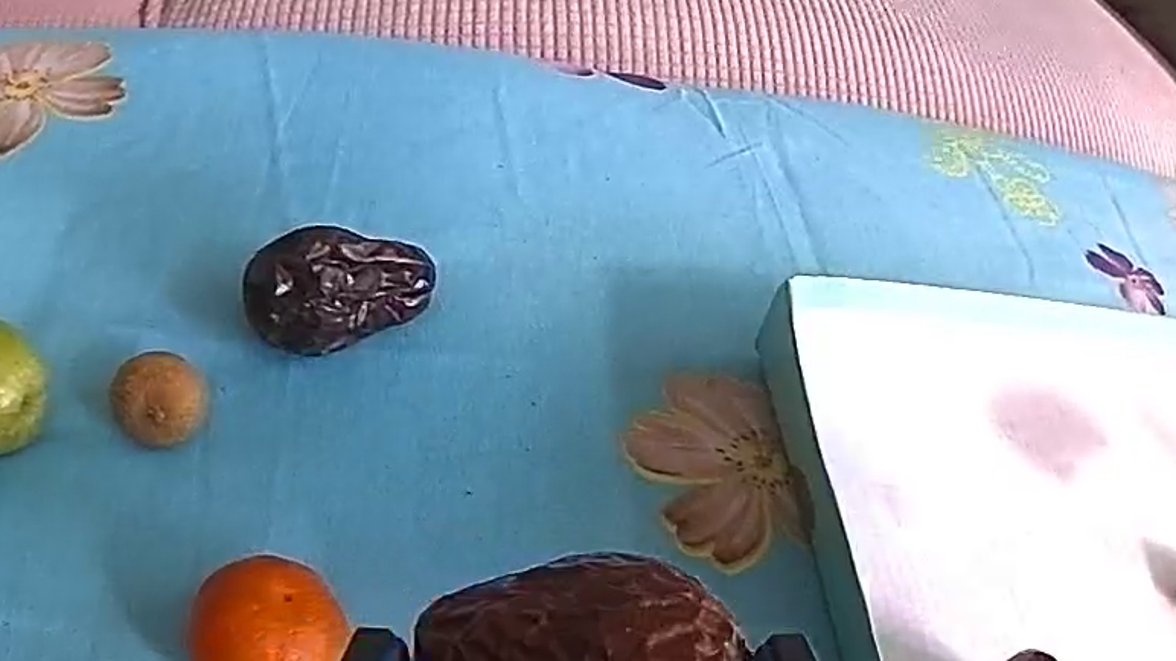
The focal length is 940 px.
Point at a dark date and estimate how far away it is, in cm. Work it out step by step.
Pixel: (338, 287)
Opposite edges: (246, 319), (421, 247)
Apparent span = √((421 - 246)² + (319 - 247)²) = 189 px
Physical span ≈ 5.5 cm
Distance = focal length · physical span / apparent span = 940 · 5.5 / 189 = 27.4 cm
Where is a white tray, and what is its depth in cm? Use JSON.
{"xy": [1131, 492], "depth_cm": 29.3}
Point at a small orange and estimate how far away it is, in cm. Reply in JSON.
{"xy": [268, 632], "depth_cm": 18.4}
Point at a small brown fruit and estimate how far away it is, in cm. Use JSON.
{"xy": [159, 396], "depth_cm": 22.7}
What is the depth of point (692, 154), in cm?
36.4
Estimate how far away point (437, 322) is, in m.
0.283
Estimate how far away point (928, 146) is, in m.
0.413
